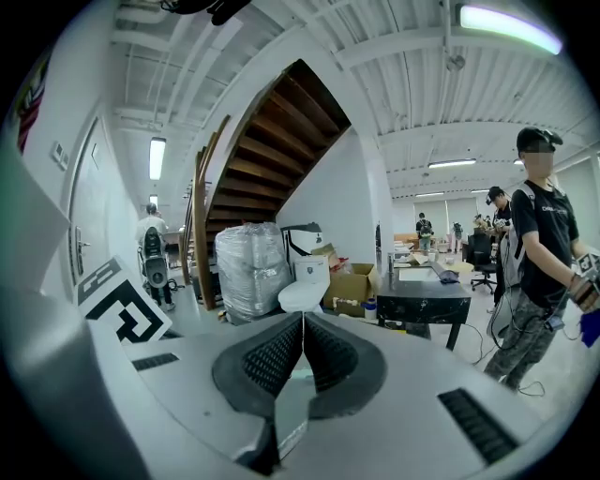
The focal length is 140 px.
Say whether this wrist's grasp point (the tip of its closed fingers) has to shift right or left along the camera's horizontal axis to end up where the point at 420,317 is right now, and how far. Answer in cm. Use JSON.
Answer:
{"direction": "right", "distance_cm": 67.6}

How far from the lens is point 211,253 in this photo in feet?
6.633

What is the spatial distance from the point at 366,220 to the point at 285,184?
4.685 feet

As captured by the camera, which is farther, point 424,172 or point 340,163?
point 424,172

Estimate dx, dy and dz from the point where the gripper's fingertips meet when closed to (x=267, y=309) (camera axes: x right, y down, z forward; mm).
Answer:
(-330, 665, 1243)

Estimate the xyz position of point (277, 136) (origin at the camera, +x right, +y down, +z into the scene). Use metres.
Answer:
(-0.293, -1.294, 1.526)

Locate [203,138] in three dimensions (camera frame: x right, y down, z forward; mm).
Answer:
(-1470, -1550, 1631)

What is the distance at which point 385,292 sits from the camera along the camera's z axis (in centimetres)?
76.4

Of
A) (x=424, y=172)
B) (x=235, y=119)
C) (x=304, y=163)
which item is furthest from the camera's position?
(x=424, y=172)

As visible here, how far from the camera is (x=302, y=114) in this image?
151.3 cm

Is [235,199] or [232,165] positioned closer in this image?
[232,165]

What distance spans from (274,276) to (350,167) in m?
1.916

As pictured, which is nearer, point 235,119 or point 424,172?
point 235,119

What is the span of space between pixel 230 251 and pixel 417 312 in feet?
5.115

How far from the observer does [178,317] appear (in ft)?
5.033

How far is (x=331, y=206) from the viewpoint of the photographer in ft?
7.160

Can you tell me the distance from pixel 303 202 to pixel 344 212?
75.3 centimetres

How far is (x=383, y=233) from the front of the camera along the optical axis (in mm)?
2583

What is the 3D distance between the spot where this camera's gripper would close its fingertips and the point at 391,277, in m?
1.187

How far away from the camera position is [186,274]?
3.023m

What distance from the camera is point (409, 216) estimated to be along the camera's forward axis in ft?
18.227

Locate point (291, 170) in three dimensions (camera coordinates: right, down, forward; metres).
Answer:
(-0.154, -1.144, 2.177)

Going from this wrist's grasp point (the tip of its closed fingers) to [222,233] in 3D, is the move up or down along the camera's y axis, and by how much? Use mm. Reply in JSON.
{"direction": "up", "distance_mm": 117}

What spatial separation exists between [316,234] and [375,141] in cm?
211.9

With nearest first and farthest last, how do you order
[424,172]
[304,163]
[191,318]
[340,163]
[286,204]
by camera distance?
[191,318]
[340,163]
[304,163]
[286,204]
[424,172]

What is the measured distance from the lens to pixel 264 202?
247.9 centimetres

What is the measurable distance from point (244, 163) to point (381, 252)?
280.4cm
